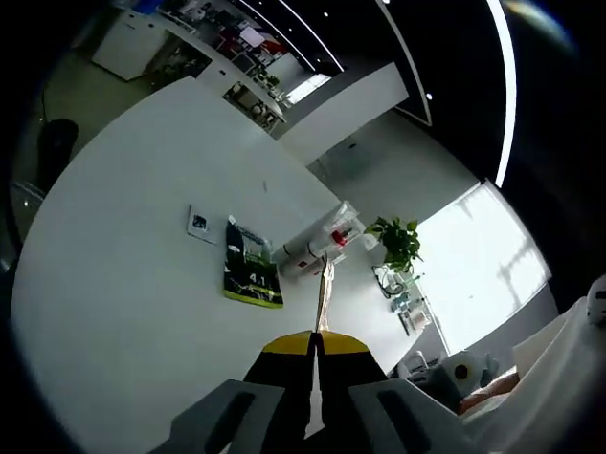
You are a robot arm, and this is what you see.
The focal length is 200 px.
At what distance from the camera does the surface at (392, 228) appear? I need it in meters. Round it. 1.13 m
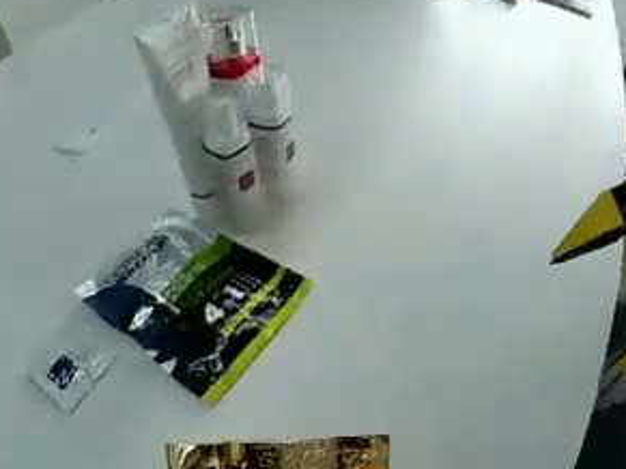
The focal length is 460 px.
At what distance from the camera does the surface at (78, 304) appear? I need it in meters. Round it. 0.33 m
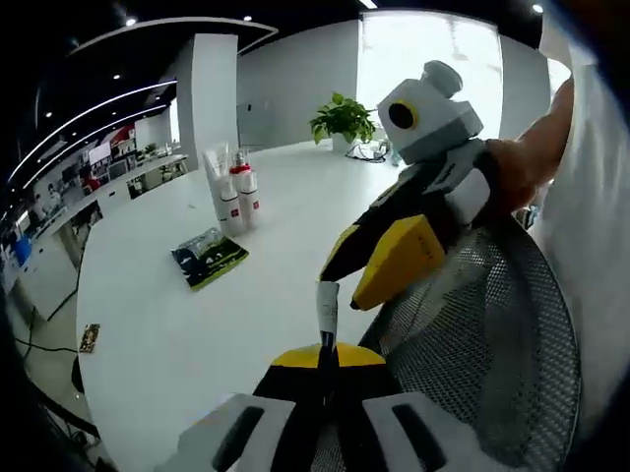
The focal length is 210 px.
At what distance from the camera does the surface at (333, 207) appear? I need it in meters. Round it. 0.49 m
